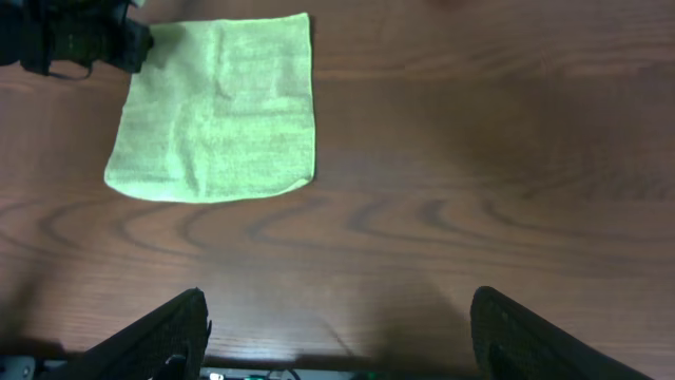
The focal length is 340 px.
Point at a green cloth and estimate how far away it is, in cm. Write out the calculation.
Position in the image: (214, 144)
Opposite edges: (123, 114), (312, 105)
Size in the image = sqrt((312 - 123)^2 + (114 - 105)^2) = 189 px
Physical size ≈ 29.5 cm
Depth = focal length * physical size / size in the image = 340 * 29.5 / 189 = 53.1 cm
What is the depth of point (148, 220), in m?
0.475
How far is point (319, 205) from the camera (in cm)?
45.8
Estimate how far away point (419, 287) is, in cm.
41.8
